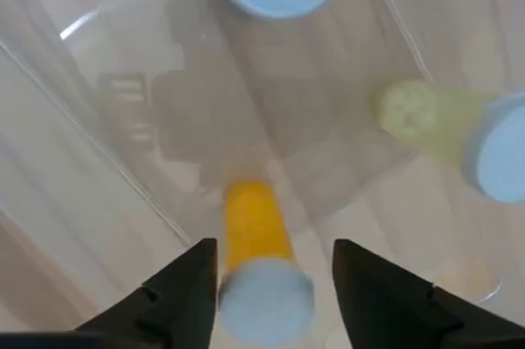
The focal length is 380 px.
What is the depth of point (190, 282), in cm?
7.7
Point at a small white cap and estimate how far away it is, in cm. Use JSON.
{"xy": [265, 307], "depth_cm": 10.4}
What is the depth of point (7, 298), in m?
0.17
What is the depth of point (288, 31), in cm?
14.0
